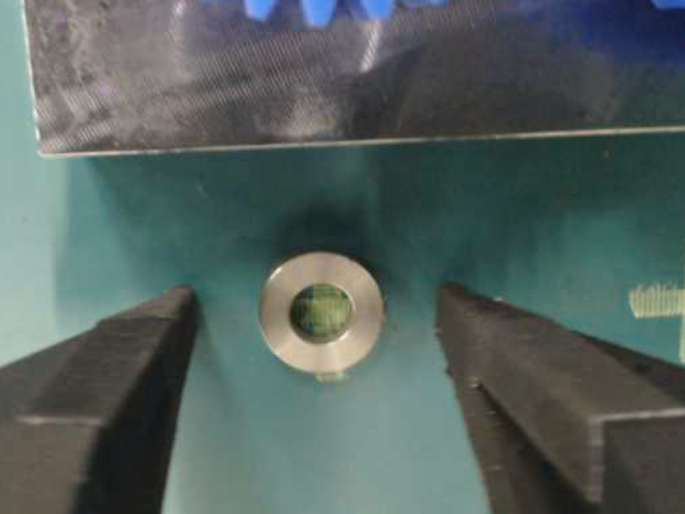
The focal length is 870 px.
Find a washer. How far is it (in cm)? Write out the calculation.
Pixel: (322, 313)
Endpoints: (260, 296), (379, 329)
Size in the image = √((379 - 260)² + (329 - 296)²) = 123 px
Physical size ≈ 2.4 cm
Depth = focal length · physical size / size in the image = 870 · 2.4 / 123 = 17.0 cm
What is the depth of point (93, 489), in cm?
9.4
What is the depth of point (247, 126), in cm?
13.5
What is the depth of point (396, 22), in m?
0.131
